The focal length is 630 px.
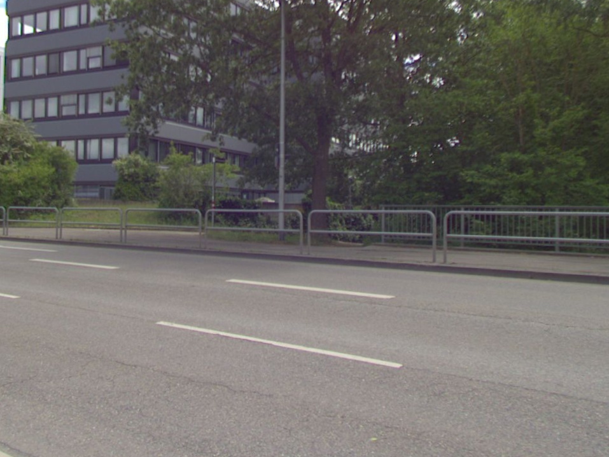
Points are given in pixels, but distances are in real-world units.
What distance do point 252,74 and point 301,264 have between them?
1238 cm

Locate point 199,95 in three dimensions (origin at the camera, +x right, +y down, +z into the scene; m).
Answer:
(-3.27, -4.00, 19.33)

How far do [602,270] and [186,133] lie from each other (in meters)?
40.9

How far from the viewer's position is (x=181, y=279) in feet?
36.5

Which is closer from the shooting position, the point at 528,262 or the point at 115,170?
the point at 528,262

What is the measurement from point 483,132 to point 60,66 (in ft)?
119

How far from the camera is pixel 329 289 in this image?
33.1 feet

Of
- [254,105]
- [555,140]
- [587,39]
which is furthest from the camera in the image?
[587,39]

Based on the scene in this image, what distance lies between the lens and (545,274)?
11589 mm

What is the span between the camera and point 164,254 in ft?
52.9

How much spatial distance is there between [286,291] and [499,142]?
37.1 ft

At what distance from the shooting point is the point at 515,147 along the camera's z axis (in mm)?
19367

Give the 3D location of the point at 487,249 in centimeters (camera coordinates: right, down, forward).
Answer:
(423, 45, 1581)

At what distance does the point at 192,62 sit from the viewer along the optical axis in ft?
64.5

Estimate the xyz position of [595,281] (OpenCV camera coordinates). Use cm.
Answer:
(466, 80, 1117)

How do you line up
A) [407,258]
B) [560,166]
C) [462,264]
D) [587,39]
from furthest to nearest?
[587,39], [560,166], [407,258], [462,264]

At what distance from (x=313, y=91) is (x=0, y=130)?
17.9m

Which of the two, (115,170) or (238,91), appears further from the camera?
(115,170)

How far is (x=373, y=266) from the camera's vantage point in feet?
43.6

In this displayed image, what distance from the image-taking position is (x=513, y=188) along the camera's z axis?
57.3ft

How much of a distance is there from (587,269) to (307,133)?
14100 mm

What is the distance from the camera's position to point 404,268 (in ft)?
42.3

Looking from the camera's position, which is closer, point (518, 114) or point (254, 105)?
point (518, 114)
